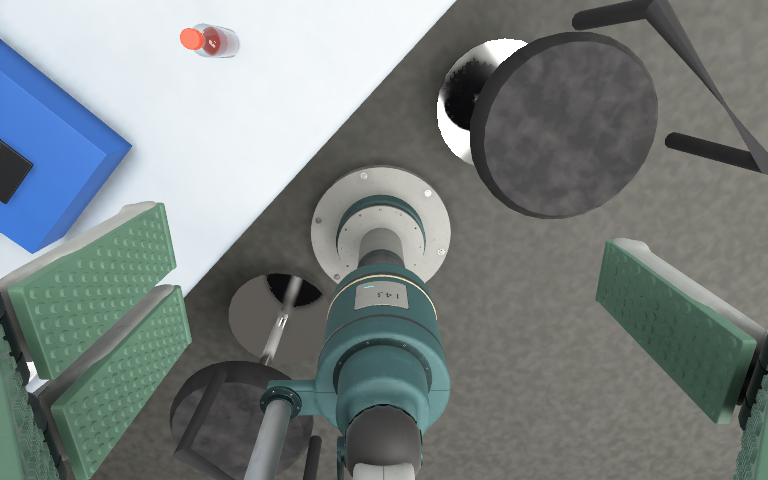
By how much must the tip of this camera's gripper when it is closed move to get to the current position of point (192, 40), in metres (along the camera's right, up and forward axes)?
(-0.272, 0.294, 0.455)

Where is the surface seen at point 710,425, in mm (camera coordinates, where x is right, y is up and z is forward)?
(1633, -928, 2237)

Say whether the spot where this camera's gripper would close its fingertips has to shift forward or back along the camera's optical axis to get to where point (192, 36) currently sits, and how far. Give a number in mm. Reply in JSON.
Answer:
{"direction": "forward", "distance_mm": 453}

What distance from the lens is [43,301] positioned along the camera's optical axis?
10.8 centimetres

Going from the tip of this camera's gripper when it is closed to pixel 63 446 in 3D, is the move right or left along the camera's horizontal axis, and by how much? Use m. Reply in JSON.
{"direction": "left", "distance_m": 0.093}

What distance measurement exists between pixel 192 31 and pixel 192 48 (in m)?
0.022

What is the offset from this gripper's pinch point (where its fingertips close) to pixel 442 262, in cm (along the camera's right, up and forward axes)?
(23.8, -8.0, 166.1)

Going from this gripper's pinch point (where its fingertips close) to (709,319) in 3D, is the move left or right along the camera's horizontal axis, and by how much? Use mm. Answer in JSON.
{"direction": "right", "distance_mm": 84}

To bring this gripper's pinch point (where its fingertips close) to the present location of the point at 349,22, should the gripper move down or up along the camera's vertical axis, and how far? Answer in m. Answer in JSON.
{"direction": "up", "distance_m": 0.391}

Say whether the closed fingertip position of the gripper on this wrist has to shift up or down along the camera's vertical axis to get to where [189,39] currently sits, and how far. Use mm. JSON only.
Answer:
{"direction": "up", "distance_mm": 295}

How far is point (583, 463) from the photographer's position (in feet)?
7.622

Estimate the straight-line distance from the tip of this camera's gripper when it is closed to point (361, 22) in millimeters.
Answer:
719

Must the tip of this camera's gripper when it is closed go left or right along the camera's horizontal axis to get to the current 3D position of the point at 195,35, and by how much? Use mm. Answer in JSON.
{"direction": "left", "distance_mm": 267}

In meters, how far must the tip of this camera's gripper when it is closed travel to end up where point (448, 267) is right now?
1.744

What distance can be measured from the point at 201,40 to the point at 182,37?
25 millimetres

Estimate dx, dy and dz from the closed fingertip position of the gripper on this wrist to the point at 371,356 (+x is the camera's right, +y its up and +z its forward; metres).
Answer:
(-0.026, -0.214, 0.696)

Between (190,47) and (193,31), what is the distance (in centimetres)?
2.2

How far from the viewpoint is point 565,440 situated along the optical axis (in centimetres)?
226.3

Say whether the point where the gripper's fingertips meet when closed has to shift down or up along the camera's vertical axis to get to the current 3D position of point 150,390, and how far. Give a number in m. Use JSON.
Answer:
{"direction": "down", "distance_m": 0.039}

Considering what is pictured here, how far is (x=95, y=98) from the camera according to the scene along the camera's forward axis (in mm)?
819
